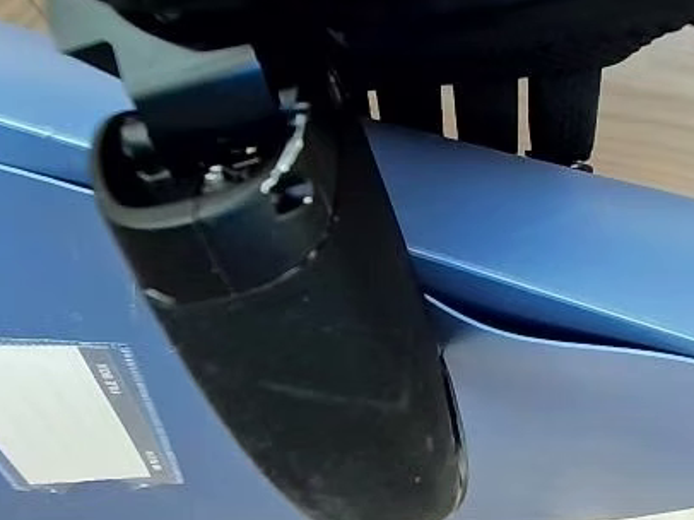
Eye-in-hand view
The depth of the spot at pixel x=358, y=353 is 7.0 cm.
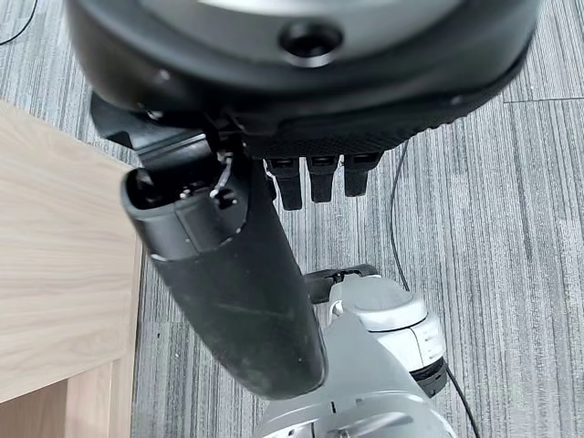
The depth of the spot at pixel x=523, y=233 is 55.6 cm.
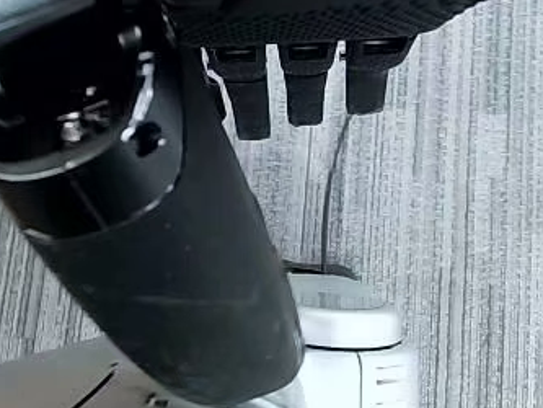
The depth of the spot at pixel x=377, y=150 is 59.4 cm.
